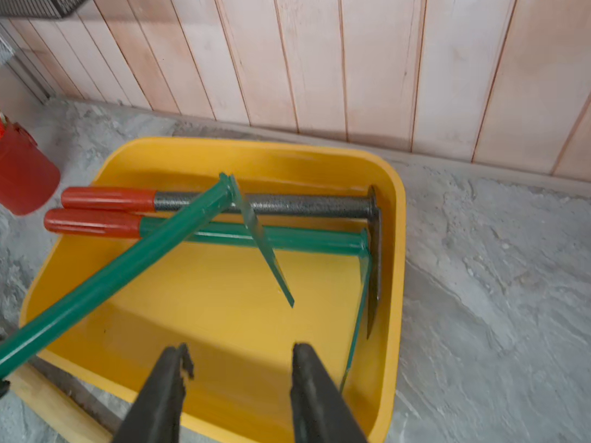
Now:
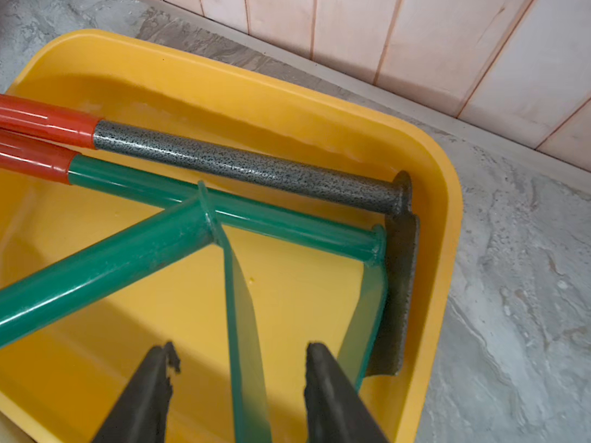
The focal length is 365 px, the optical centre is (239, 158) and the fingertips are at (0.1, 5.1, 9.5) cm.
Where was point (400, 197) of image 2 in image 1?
[369, 203]
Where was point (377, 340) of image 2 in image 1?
[367, 311]
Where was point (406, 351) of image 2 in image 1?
[381, 313]
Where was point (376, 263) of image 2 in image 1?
[364, 255]
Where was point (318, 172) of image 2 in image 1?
[311, 197]
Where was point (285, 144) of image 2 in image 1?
[287, 187]
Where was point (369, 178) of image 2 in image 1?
[348, 195]
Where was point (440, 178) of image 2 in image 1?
[390, 182]
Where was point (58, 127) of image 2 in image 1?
[129, 200]
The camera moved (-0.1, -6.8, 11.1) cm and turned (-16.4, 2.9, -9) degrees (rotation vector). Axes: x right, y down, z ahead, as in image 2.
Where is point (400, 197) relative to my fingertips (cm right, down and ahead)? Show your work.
Same point in image 1: (369, 203)
Lens distortion: small
Without the rotation = (369, 203) rotated by (16.4, -2.9, 9) degrees = (348, 116)
Disparity in y = 116 − 197 = -81 px
Pixels from centre = 116 − 158 = -42 px
Depth = (focal length × move down − pixels from centre × move ahead) / disparity = (365 × (-6.8) − (-42) × 11.1) / (-81) = (-2482 − (-466.2)) / (-81) = -2015.8 / (-81) = 24.9 cm
Right of the camera ≈ 10.9 cm
Down from the camera ≈ 2.5 cm
Offset = (right, down, depth) − fingertips = (10.9, 2.5, 24.9) − (0.1, 5.1, 9.5) = (10.8, -2.6, 15.4) cm
Is that point where the fingertips would close? no
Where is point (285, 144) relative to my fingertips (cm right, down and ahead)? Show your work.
Same point in image 1: (287, 187)
Lens distortion: small
Without the rotation = (287, 187) rotated by (16.4, -2.9, 9) degrees = (272, 88)
Disparity in y = 88 − 144 = -56 px
Pixels from centre = 88 − 158 = -70 px
Depth = (focal length × move down − pixels from centre × move ahead) / disparity = (365 × (-6.8) − (-70) × 11.1) / (-56) = (-2482 − (-777)) / (-56) = -1705 / (-56) = 30.4 cm
Right of the camera = (x − centre x) × depth / focal length = (285 − 239) × 30.4 / 365 = 3.8 cm
Down from the camera = (y − centre y) × depth / focal length = (144 − 158) × 30.4 / 365 = -1.2 cm
Offset = (right, down, depth) − fingertips = (3.8, -1.2, 30.4) − (0.1, 5.1, 9.5) = (3.7, -6.3, 20.9) cm
Is that point where the fingertips would close? no
